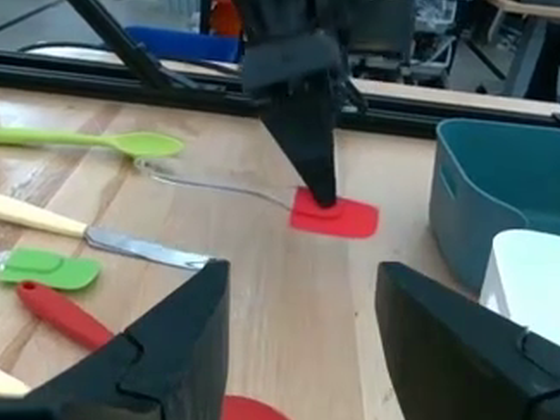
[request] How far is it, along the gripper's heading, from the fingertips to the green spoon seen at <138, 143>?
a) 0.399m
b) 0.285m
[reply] a) 0.399m
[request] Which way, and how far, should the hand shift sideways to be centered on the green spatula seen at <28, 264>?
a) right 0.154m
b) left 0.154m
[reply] b) left 0.154m
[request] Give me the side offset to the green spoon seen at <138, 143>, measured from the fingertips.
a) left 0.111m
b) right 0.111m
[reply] a) left 0.111m
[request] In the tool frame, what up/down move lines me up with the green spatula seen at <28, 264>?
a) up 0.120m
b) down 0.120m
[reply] b) down 0.120m
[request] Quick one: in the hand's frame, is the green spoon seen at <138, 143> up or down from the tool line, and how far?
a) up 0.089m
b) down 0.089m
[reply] b) down 0.089m
